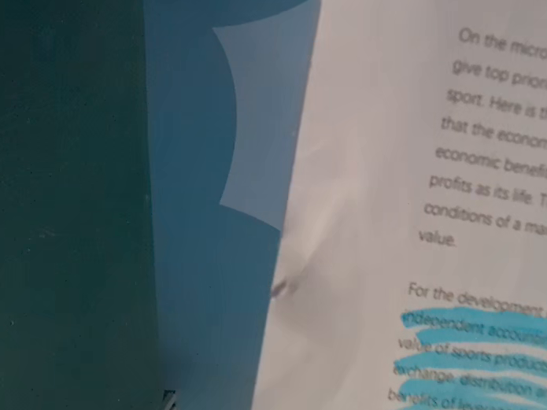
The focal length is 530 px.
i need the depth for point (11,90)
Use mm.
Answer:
359 millimeters
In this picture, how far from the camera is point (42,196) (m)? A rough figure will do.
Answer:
0.40 meters
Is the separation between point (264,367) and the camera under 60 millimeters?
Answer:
No
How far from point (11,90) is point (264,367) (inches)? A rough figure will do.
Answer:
12 inches
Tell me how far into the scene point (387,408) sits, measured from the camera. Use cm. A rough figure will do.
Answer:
15 centimeters
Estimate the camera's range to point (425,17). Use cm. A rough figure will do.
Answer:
13 centimeters
